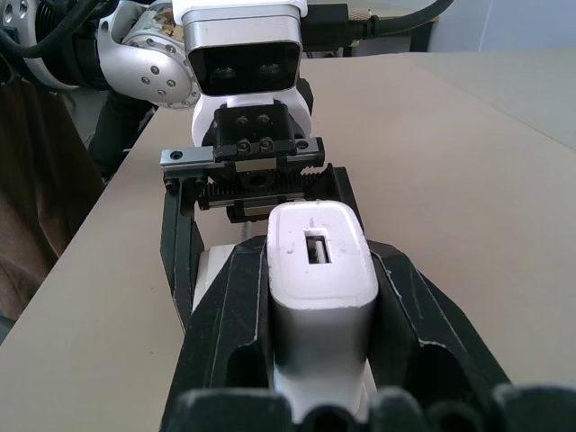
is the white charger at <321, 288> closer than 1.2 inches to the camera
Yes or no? no
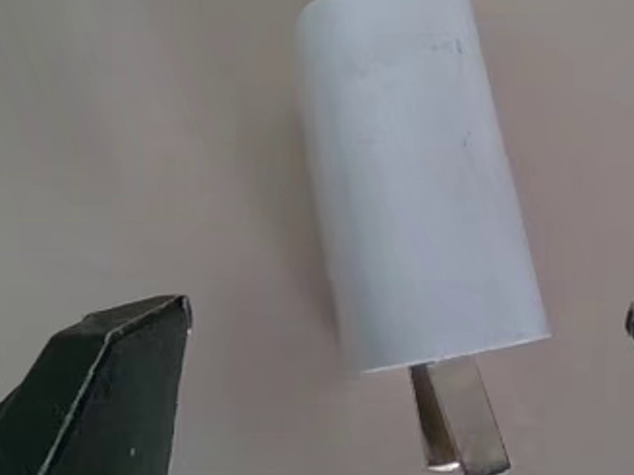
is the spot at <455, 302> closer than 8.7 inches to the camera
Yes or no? yes
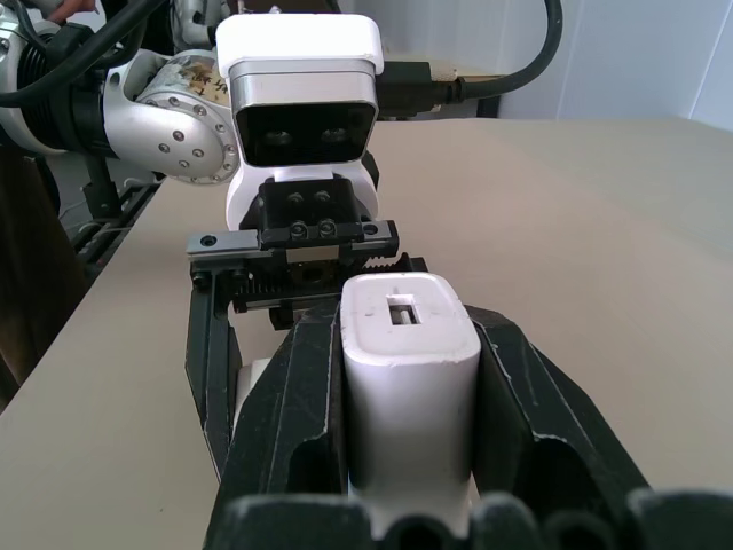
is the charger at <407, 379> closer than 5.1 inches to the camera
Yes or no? yes
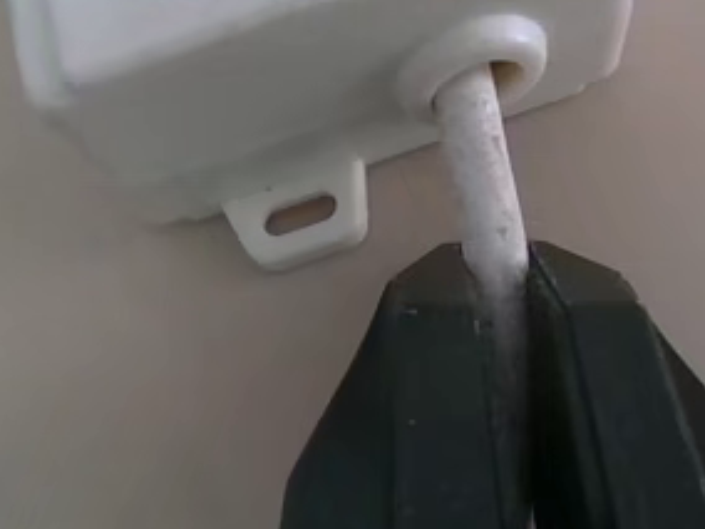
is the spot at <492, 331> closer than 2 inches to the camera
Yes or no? no
